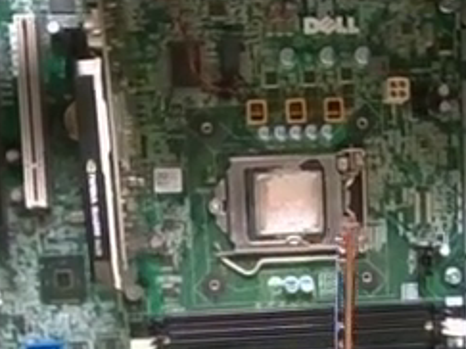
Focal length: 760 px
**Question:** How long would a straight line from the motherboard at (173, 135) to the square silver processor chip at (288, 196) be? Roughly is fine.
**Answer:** I'd say 6cm.

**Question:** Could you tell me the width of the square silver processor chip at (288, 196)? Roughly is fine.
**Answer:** I'd say 3cm.

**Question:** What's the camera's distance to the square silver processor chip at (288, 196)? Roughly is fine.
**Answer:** Looks like 36cm.

